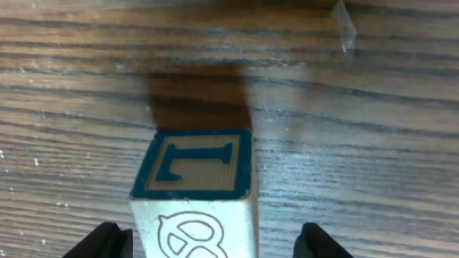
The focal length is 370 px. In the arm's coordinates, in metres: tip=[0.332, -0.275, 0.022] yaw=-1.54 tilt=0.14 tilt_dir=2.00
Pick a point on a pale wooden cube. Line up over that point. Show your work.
Pale wooden cube: pixel (194, 188)
Where the gripper would land: (196, 244)
Error right in the picture ≈ 0.000 m
Error up in the picture ≈ 0.017 m
Picture right, in the arm's axes = (cos(yaw), sin(yaw)) = (cos(-1.54), sin(-1.54)) = (0.031, -1.000)
Picture up, in the arm's axes = (-sin(yaw), cos(yaw)) = (1.000, 0.031)
Move = error right · picture right + error up · picture up = 0.000 · (0.031, -1.000) + 0.017 · (1.000, 0.031) = (0.017, 0.001) m
Target = tip + move = (0.332, -0.275) + (0.017, 0.001) = (0.349, -0.274) m
Length of the move = √(0.017² + 0.001²) = 0.017 m
Lined up already (within 0.02 m)? 0.017 < 0.02, so yes
